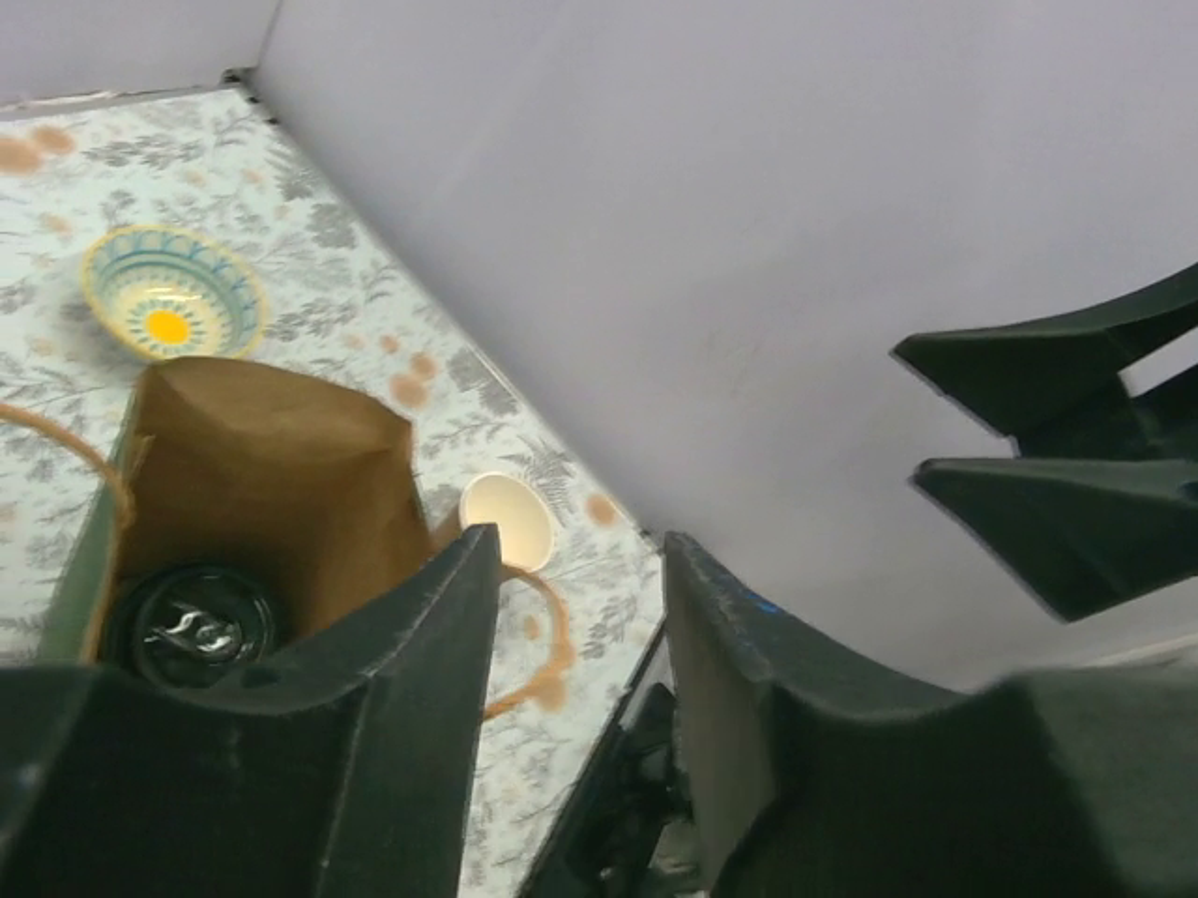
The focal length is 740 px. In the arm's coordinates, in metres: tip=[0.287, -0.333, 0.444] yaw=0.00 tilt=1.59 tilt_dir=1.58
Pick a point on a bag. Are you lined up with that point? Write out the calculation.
Bag: at (268, 472)
Spot straight below the gripper: (119, 878)
Error right in the image ≈ -0.032 m, after correcting for the viewing angle (in raw pixels, the point is right of the landing spot)
Error up in the image ≈ 0.135 m
Image right, in the arm's axes = (cos(yaw), sin(yaw)) = (cos(0.00), sin(0.00)) = (1.000, 0.000)
Image up, in the arm's axes = (-sin(yaw), cos(yaw)) = (0.000, 1.000)
Move = error right · image right + error up · image up = -0.032 · (1.000, 0.000) + 0.135 · (0.000, 1.000) = (-0.032, 0.135) m
New position = tip + move = (0.287, -0.333) + (-0.032, 0.135) = (0.255, -0.198) m
Distance to move = √((-0.032)² + 0.135²) = 0.139 m
Lined up (within 0.02 m)? 0.139 ≥ 0.02, so no
